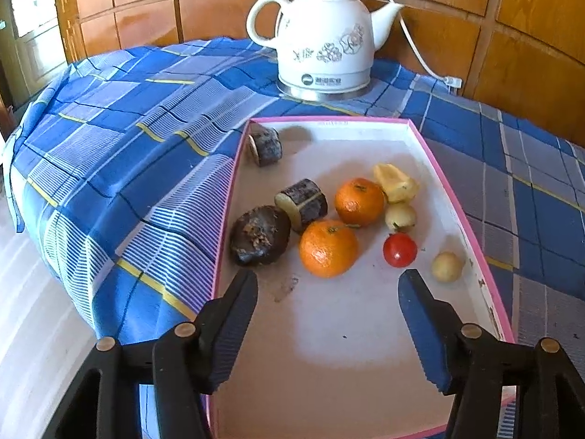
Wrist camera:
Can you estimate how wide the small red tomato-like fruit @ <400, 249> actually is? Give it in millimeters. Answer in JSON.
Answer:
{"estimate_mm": 25}
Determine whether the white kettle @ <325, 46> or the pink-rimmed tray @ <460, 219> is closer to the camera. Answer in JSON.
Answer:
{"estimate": "pink-rimmed tray"}
